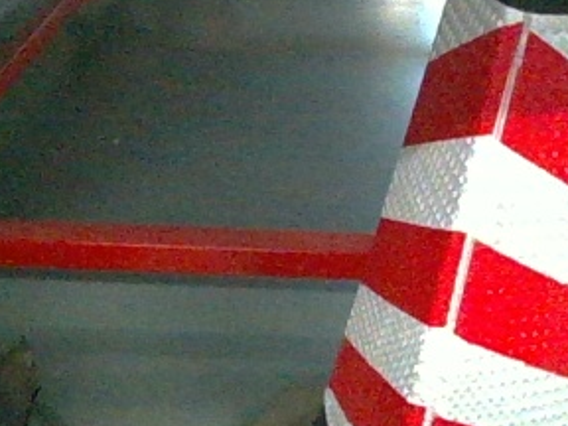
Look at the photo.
Q: How far into the scene is point (557, 174), counting from the camera?
[1] 46.4 cm
[2] 21.3 cm
A: [1]
Q: Camera distance of point (423, 188)?
[1] 7.1 cm
[2] 13.8 cm
[3] 27.0 cm
[4] 52.8 cm
A: [4]
Q: What depth does the camera see point (507, 344) at?
[1] 35.2 cm
[2] 51.0 cm
[3] 107.1 cm
[4] 73.9 cm
A: [2]
Q: Please report the distance between the lens and point (482, 354).
[1] 14.0 cm
[2] 26.8 cm
[3] 7.4 cm
[4] 51.1 cm
A: [4]
Q: So how far away from us is point (385, 265) in this picture?
[1] 141.5 cm
[2] 59.1 cm
[3] 91.5 cm
[4] 218.8 cm
A: [2]
